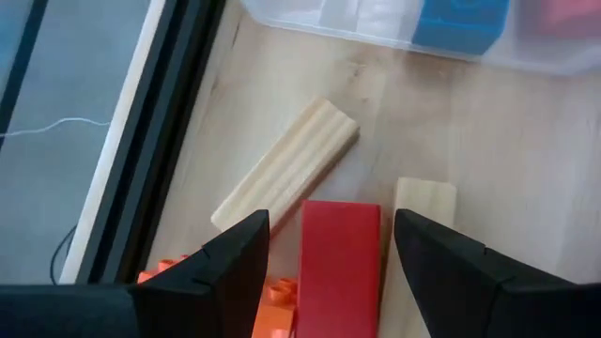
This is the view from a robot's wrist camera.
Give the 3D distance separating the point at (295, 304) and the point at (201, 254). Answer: 2.4in
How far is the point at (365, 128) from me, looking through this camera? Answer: 5.9in
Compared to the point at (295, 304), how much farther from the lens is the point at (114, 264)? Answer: 0.9in
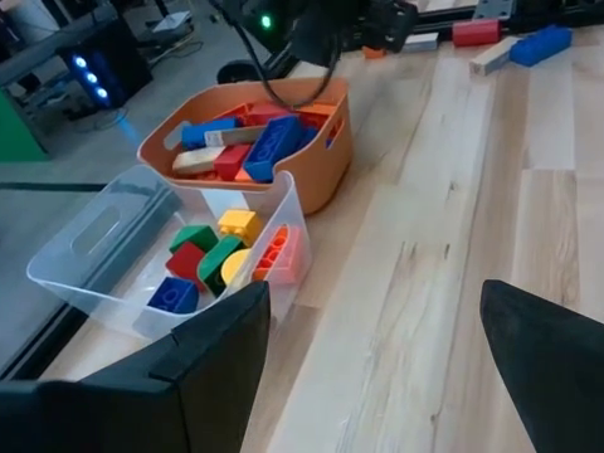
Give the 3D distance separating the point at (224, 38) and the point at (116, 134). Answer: 66.1in
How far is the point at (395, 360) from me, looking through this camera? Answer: 10.7in
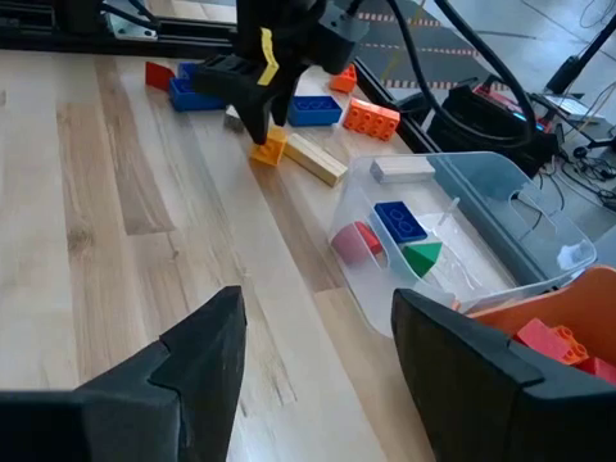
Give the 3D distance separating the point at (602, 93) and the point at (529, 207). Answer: 133.5in
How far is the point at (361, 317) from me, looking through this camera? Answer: 13.5in
